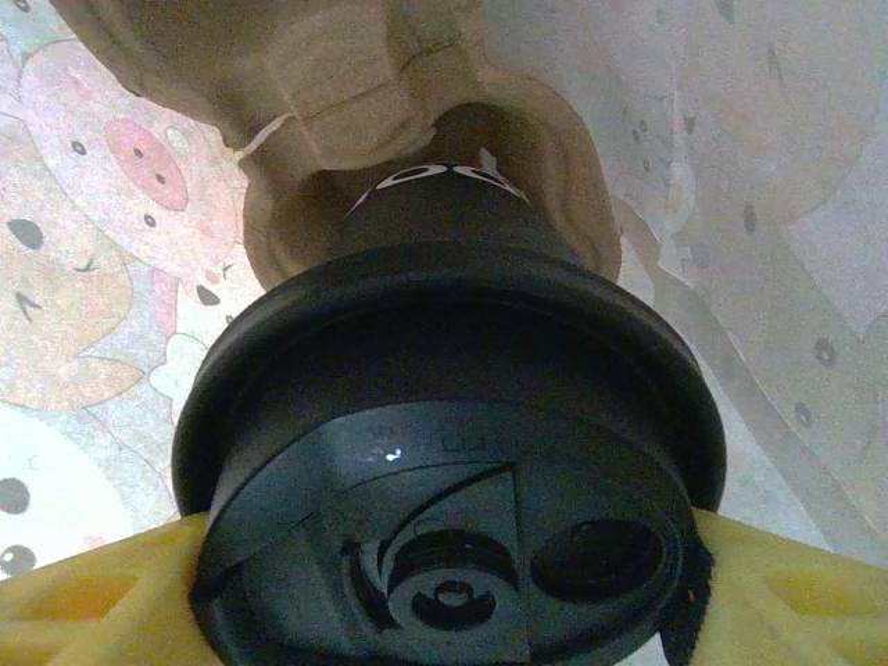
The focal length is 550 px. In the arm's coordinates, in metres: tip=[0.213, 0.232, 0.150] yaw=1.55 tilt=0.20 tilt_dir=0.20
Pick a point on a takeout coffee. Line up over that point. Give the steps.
Takeout coffee: at (444, 458)
Spot straight below the gripper: (446, 540)
Gap right in the picture ≈ -0.001 m
Gap up in the picture ≈ 0.035 m
Picture right, in the arm's axes = (cos(yaw), sin(yaw)) = (cos(1.55), sin(1.55)) = (0.021, 1.000)
Picture up, in the arm's axes = (-sin(yaw), cos(yaw)) = (-1.000, 0.021)
Move = gap right * picture right + gap up * picture up = -0.001 * (0.021, 1.000) + 0.035 * (-1.000, 0.021) = (-0.035, 0.000) m
Target = tip + move = (0.213, 0.232) + (-0.035, 0.000) = (0.178, 0.232) m
Length of the move = sqrt((-0.035)^2 + 0.000^2) = 0.035 m
Lined up to begin with (within 0.02 m)? 0.035 >= 0.02, so no
